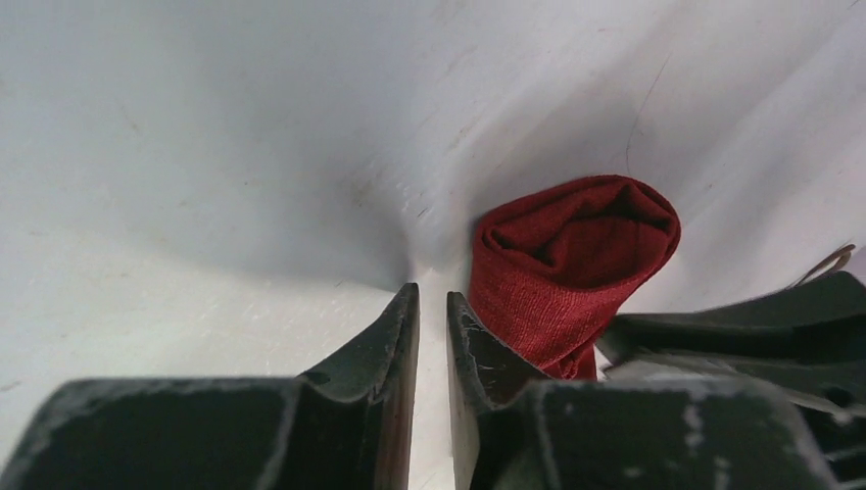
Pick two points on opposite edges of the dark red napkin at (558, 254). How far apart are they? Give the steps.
Real size ≈ 5.3 cm
Edges: (489, 212), (626, 297)
Size in pixels = √((626 − 489)² + (297 − 212)²) = 161 px
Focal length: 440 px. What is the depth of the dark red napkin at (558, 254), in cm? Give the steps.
Distance = focal length × real size ÷ size in pixels = 440 × 5.3 ÷ 161 = 14.5 cm
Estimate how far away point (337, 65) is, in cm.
8.8
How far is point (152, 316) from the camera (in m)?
0.106
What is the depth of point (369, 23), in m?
0.085
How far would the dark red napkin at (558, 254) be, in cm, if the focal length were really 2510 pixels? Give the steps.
Distance = focal length × real size ÷ size in pixels = 2510 × 5.3 ÷ 161 = 82.6 cm
